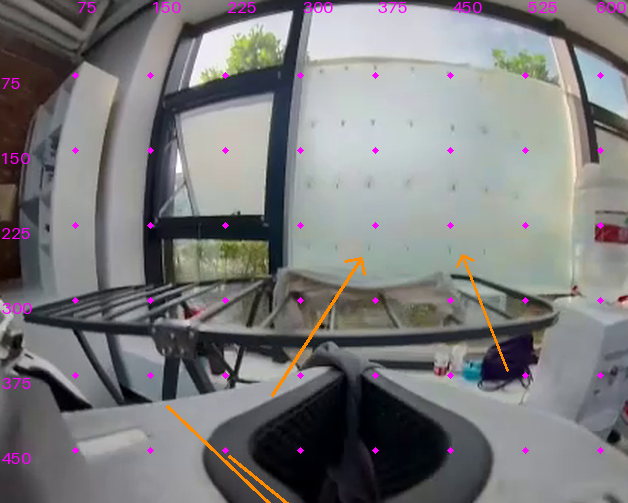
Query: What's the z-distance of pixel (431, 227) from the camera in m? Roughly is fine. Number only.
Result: 0.98
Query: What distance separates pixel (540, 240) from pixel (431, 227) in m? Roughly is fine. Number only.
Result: 0.62
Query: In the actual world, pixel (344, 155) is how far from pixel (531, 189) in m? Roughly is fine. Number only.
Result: 0.99
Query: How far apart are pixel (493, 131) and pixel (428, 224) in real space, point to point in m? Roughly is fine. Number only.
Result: 0.62
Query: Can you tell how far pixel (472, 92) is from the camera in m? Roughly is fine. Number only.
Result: 0.87
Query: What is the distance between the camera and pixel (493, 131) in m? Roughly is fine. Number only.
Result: 0.86
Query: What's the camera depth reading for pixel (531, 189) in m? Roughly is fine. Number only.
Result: 0.83
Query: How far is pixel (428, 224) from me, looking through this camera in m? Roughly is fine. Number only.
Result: 0.99
